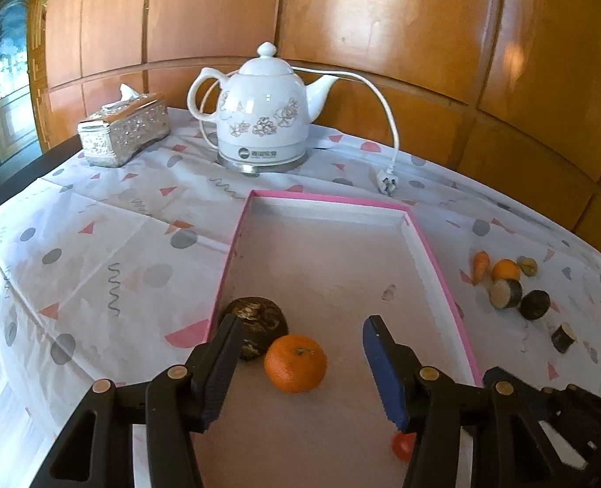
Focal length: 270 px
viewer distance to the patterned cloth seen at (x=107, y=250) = 24 cm.
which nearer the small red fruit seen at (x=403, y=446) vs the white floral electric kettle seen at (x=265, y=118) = The small red fruit.
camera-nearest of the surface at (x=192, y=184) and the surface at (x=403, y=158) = The surface at (x=192, y=184).
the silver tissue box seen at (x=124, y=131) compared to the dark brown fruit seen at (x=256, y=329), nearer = The dark brown fruit.
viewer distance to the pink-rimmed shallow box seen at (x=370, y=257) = 27 cm.
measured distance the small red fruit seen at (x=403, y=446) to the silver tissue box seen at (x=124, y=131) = 56 cm.
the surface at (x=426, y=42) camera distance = 33 cm.
